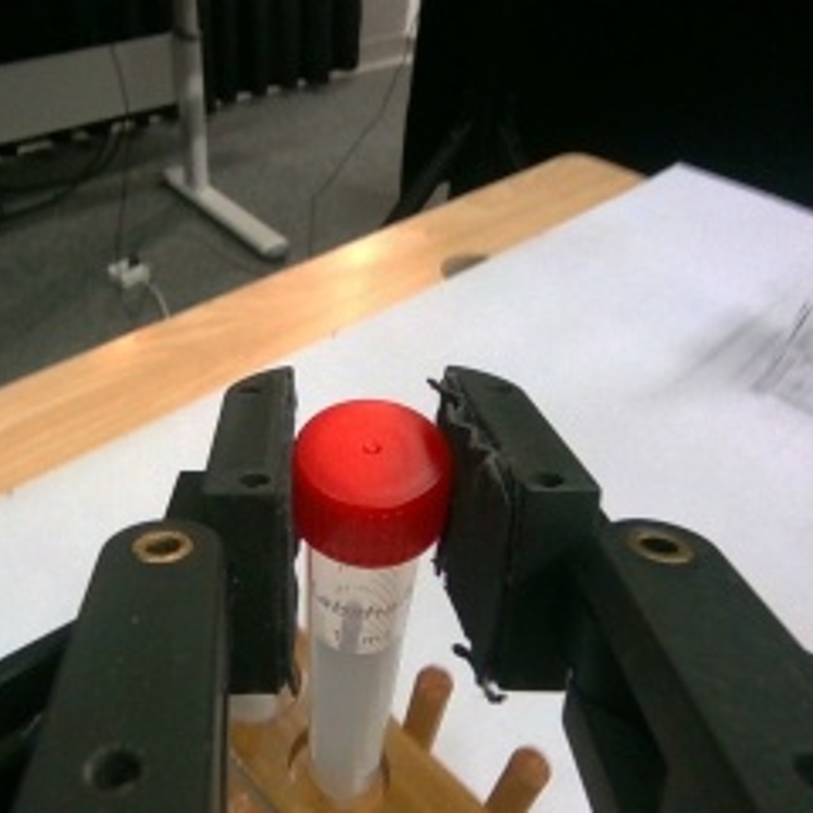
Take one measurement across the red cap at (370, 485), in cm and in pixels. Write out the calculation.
Actual span ≈ 2.1 cm
Endpoints: (370, 401), (370, 567)
Apparent span = 567 − 401 = 166 px
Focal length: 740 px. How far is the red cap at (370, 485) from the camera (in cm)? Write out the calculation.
Depth = focal length × actual span / apparent span = 740 × 2.1 / 166 = 9.4 cm
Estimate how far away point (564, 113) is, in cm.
138.1
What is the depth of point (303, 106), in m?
2.44
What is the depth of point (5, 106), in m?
1.54
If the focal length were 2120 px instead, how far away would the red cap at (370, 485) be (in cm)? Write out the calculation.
Depth = focal length × actual span / apparent span = 2120 × 2.1 / 166 = 26.8 cm
